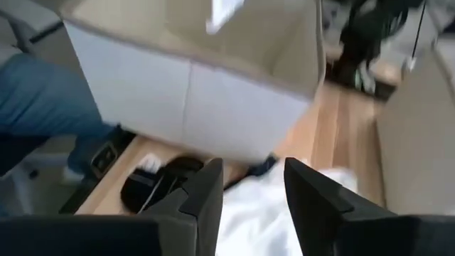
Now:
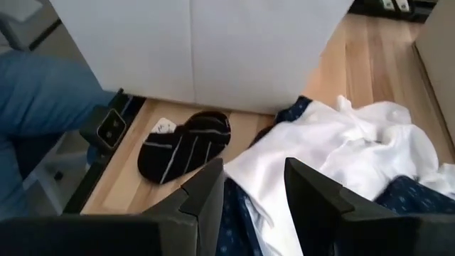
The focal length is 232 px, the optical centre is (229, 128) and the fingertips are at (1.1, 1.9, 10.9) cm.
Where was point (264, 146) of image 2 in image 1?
[231, 196]
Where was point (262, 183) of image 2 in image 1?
[226, 227]
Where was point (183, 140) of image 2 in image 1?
[164, 178]
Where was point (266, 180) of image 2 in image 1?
[229, 226]
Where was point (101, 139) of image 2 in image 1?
[92, 168]
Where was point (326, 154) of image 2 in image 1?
[278, 214]
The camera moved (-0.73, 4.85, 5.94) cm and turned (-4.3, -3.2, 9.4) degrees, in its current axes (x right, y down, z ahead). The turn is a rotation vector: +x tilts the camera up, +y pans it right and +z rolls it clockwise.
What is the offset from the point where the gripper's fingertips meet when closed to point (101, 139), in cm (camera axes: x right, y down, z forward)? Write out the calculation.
In image 1: (92, 168)
Lens distortion: small
Corrected for the turn = (92, 168) rotated by (4.3, 3.2, -9.4) degrees = (117, 169)
Disparity in y = 169 − 139 = 30 px
Pixels from centre = 169 − 128 = 41 px
Depth = (focal length × move down − pixels from centre × move ahead) / disparity = (232 × 4.85 − 41 × 5.94) / 30 = (1125.2 − 243.54) / 30 = 881.66 / 30 = 29.4 cm
Right of the camera ≈ -16.3 cm
Down from the camera ≈ 1.3 cm
From the fingertips = (right, down, depth) − fingertips = (-16.3, 1.3, 29.4) − (1.1, 1.9, 10.9) = (-17.4, -0.6, 18.5) cm
Would closing now pinch that exact spot? no
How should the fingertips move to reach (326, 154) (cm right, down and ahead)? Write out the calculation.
In image 1: (278, 214)
Lens distortion: small
Corrected for the turn = (278, 214) rotated by (4.3, 3.2, -9.4) degrees = (302, 186)
Disparity in y = 186 − 154 = 32 px
Pixels from centre = 186 − 128 = 58 px
Depth = (focal length × move down − pixels from centre × move ahead) / disparity = (232 × 4.85 − 58 × 5.94) / 32 = (1125.2 − 344.52) / 32 = 780.68 / 32 = 24.4 cm
Right of the camera = (x − centre x) × depth / focal length = (326 − 229) × 24.4 / 232 = 10.2 cm
Down from the camera = (y − centre y) × depth / focal length = (154 − 128) × 24.4 / 232 = 2.7 cm
From the fingertips = (right, down, depth) − fingertips = (10.2, 2.7, 24.4) − (1.1, 1.9, 10.9) = (9.1, 0.8, 13.5) cm
Would closing now pinch that exact spot? no
